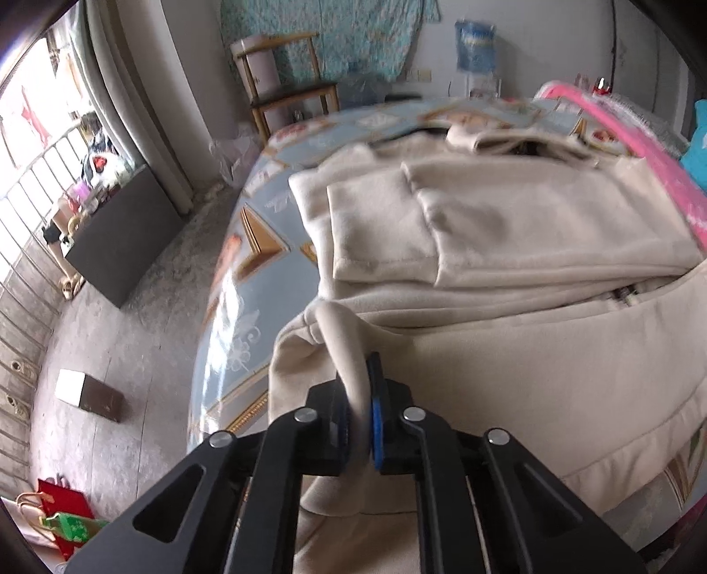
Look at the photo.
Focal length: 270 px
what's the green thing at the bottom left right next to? a red bag
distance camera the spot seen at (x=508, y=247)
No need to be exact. 16 cm, roughly.
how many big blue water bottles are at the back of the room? there's one big blue water bottle.
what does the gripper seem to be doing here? folding a beige garment
